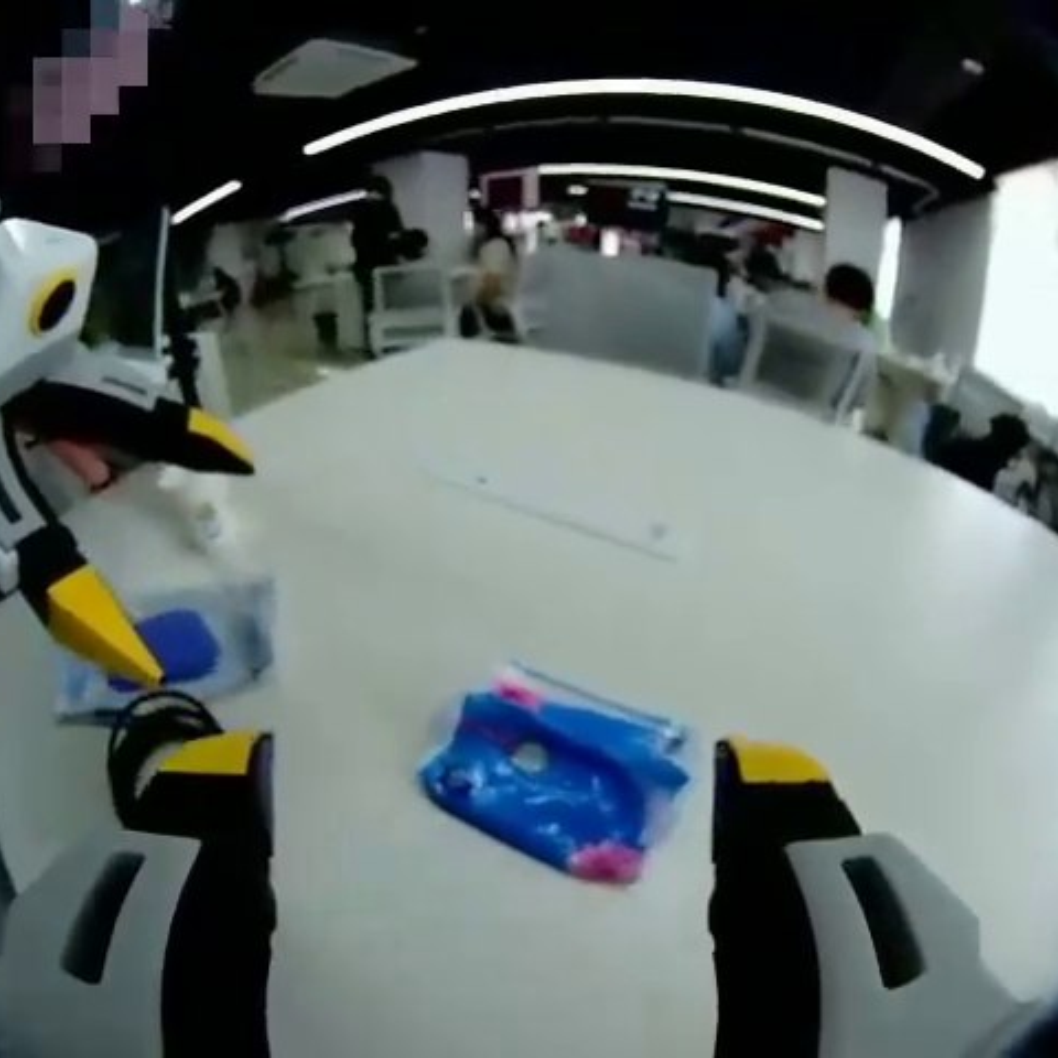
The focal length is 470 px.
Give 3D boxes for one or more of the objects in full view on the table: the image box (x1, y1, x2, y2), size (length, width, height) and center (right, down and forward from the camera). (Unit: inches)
- blue plastic packet: [421, 666, 690, 884]; [5.0, 4.2, 1.5]; [0.9, 4.9, 9.0] in

